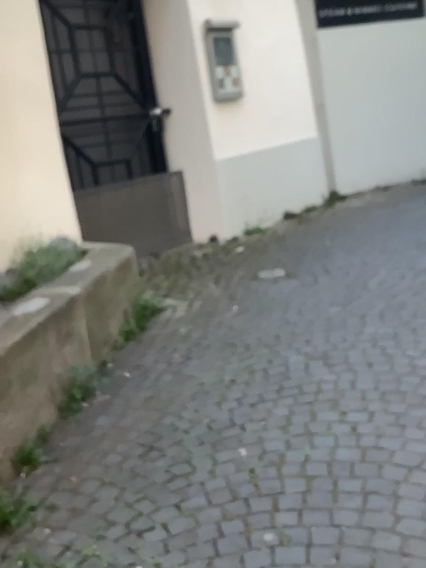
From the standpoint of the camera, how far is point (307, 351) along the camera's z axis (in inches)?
134

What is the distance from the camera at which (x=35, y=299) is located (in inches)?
126

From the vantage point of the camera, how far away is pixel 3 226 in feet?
13.9

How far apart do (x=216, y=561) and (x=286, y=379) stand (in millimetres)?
1185

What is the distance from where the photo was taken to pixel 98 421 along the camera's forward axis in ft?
9.69

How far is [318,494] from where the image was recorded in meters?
2.27

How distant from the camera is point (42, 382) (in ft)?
9.66

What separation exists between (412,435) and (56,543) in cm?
118

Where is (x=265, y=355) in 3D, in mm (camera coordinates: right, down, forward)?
(235, 316, 3429)

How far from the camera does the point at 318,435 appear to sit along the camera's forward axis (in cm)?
262

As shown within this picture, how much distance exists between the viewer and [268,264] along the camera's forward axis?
4.93 m

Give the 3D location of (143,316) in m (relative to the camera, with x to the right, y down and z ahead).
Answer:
(-0.36, 0.17, 3.96)

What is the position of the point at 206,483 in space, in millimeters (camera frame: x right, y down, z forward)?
(-22, 620, 2405)

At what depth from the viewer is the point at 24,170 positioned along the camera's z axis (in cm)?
434

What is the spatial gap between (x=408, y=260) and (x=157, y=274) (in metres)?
1.57
